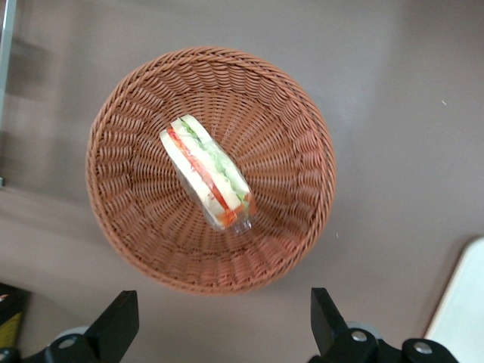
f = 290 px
From the camera, how far is the sandwich @ [206, 173]? Give it in metres. Answer: 0.292 metres.
Forward distance along the approach axis, fingertips to the round reddish-brown wicker basket @ [136, 226]? Give it in metres. Answer: 0.216 metres.
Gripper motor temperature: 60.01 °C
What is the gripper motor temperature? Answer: The gripper motor temperature is 60.01 °C.
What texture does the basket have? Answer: It has a woven wicker texture.
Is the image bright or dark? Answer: The image is fairly bright, with soft, even lighting.
From the end effector's own viewpoint, up or down to point at the sandwich @ [206, 173]? Answer: Up.
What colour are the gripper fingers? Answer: Black
